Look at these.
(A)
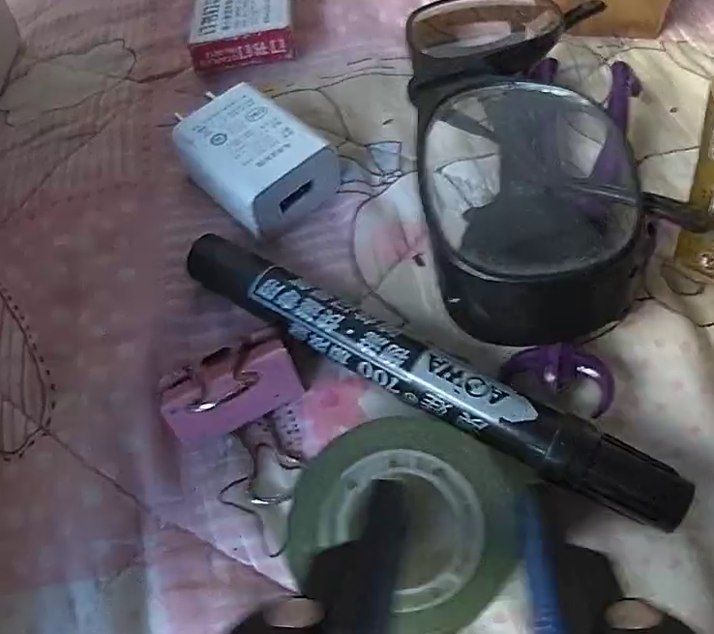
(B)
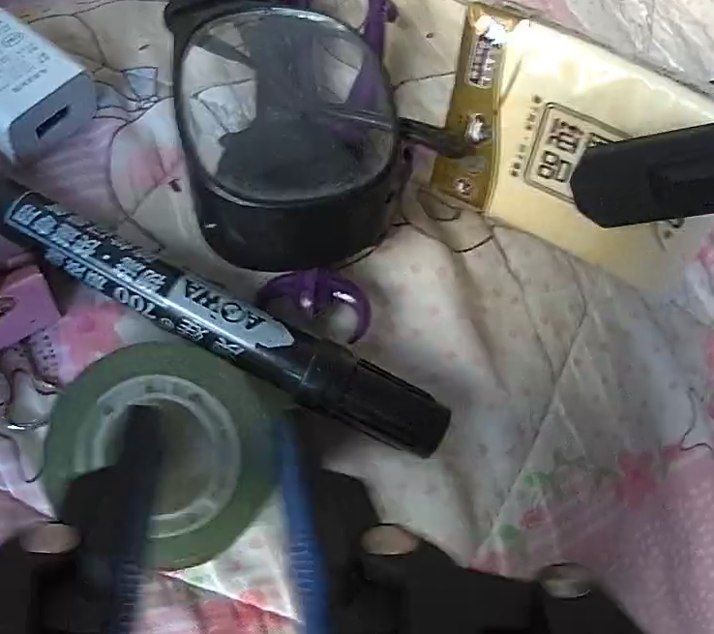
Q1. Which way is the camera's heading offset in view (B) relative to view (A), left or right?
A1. right

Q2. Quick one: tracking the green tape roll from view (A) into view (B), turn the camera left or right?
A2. left

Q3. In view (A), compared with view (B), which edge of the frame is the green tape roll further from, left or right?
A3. left

